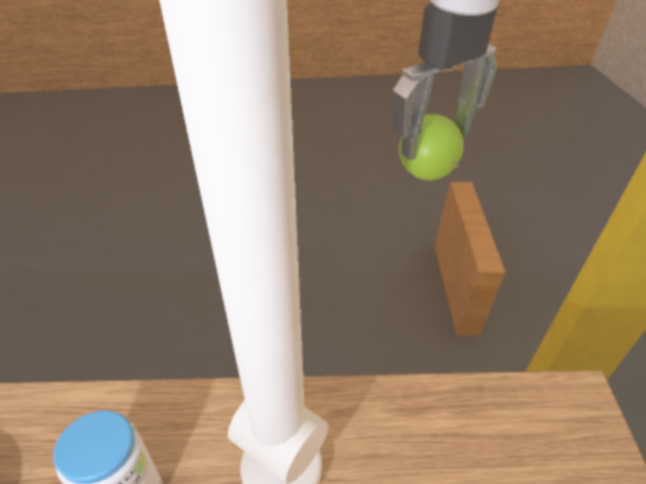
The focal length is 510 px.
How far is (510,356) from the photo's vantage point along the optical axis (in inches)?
73.71

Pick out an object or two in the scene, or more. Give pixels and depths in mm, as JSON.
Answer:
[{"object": "jar", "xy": [109, 470], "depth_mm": 522}]

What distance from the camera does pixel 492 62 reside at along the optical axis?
0.539 m

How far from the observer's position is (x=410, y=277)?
7.100 feet

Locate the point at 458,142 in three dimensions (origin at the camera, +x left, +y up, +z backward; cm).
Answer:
(-15.4, 11.2, -56.7)

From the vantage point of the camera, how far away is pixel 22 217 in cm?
237.8

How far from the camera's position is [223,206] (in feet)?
1.024

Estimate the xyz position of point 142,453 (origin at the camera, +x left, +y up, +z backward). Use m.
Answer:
(0.195, -0.230, -0.568)

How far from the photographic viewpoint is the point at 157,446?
69.3 cm

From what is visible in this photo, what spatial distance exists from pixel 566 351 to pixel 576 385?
0.804 metres

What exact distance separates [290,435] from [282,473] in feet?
0.145

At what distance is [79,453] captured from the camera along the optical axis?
1.749 feet

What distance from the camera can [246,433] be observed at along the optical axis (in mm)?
561
